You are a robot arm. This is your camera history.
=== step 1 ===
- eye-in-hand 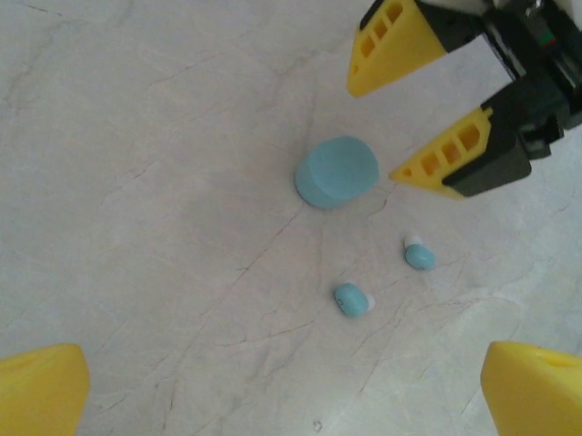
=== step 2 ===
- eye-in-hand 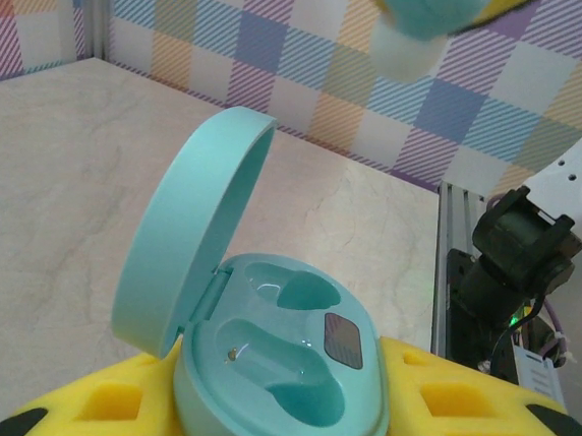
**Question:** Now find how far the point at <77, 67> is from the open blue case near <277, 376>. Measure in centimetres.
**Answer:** 81.2

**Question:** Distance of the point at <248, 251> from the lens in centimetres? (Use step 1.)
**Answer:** 23.4

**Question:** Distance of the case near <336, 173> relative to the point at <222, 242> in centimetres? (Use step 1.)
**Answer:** 8.5

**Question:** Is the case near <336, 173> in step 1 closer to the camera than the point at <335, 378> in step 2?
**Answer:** no

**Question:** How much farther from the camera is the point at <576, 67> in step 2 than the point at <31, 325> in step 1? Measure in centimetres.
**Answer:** 41.5

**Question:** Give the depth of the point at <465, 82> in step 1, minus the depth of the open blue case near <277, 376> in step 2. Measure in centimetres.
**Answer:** 34.9

